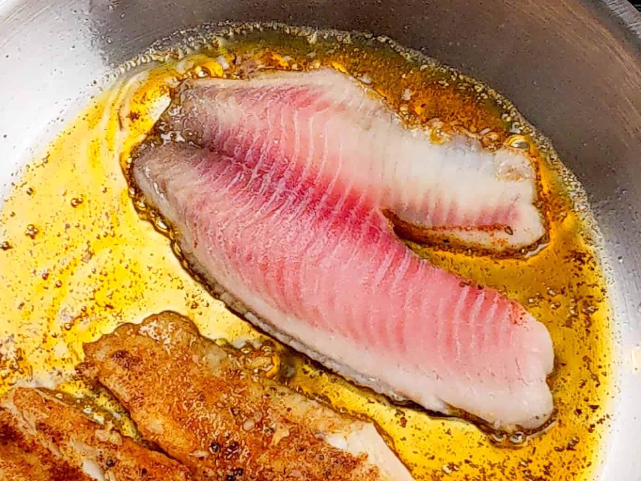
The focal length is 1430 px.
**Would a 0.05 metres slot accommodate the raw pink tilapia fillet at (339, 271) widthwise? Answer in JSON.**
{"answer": false}

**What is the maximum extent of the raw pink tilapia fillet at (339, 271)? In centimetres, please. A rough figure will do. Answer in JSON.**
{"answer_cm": 17}

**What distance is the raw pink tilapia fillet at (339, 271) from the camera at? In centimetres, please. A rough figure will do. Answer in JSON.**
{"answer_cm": 50}

